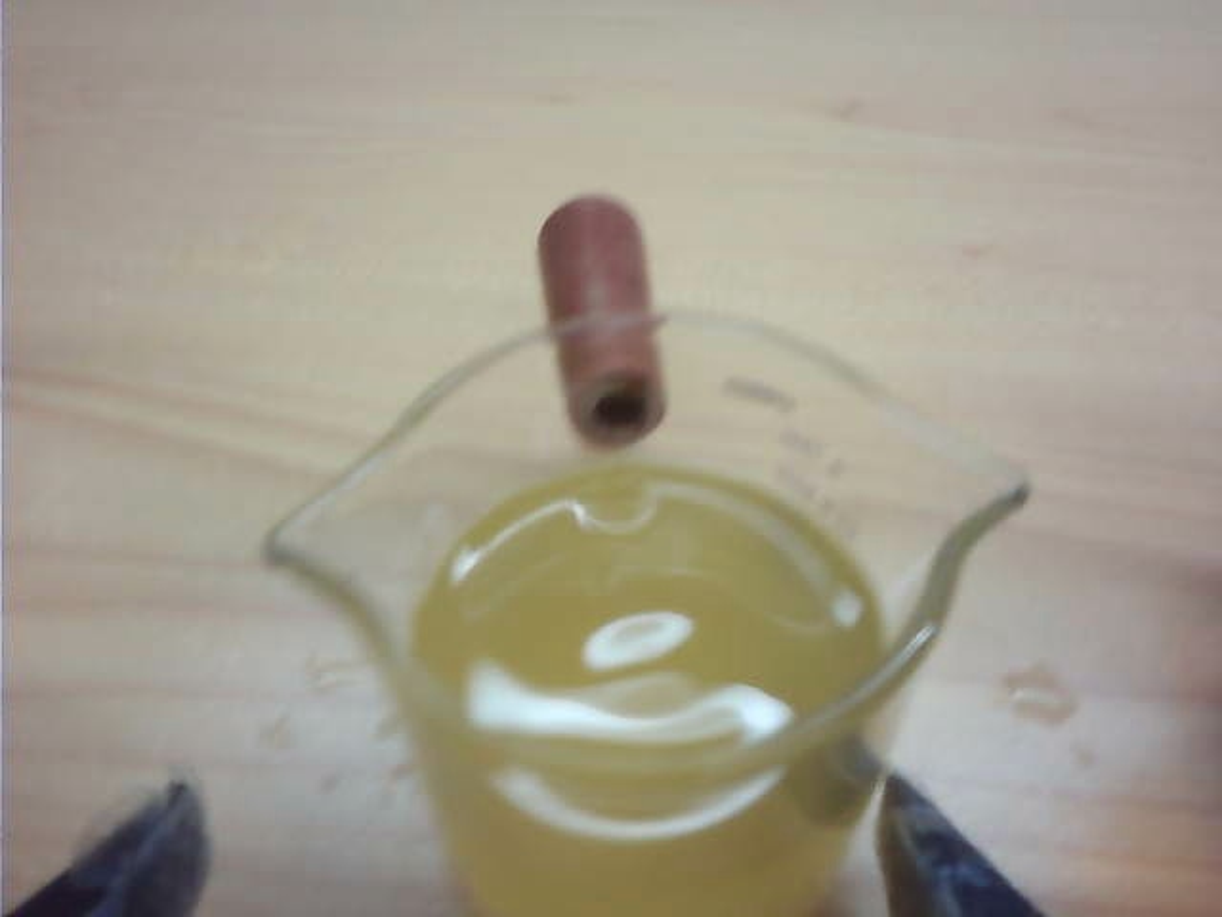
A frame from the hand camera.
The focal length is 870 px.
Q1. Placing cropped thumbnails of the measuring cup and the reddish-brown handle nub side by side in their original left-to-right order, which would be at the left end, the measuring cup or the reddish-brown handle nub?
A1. The reddish-brown handle nub.

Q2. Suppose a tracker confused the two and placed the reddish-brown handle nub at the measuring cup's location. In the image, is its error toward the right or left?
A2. Right.

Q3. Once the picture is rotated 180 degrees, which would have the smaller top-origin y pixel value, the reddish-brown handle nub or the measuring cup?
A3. The measuring cup.

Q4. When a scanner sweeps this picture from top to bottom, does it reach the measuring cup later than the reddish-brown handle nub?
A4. Yes.

